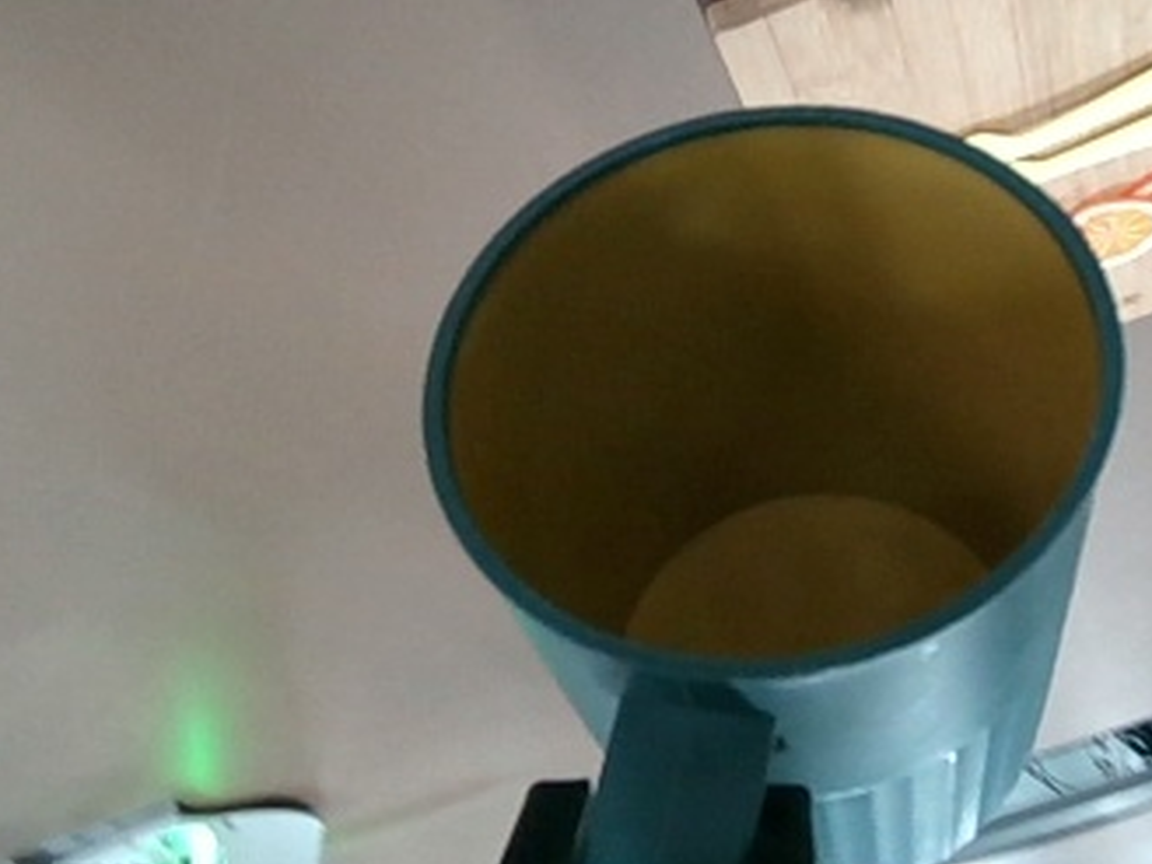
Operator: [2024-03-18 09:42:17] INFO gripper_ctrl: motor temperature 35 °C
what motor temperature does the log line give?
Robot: the log gives a motor temperature of 35 °C.
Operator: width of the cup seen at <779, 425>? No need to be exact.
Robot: 85 mm.
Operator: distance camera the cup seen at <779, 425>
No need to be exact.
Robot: 231 mm.
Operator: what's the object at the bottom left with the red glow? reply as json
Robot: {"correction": "the glow is green, not red", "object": "a white item, only partly in view, so it's hard to say what it is"}
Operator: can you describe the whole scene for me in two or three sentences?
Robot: a teal mug with a yellowish-brown inside is held up close to the camera, with its handle pointing toward the bottom of the view. behind it is a plain greyish surface, with part of a wooden-looking board with a printed citrus slice at the top right. a white object with a green glow sits at the bottom left.
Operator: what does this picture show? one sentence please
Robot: it's a close-up looking down into an empty teal mug over a greyish surface, with a few other items at the edges.
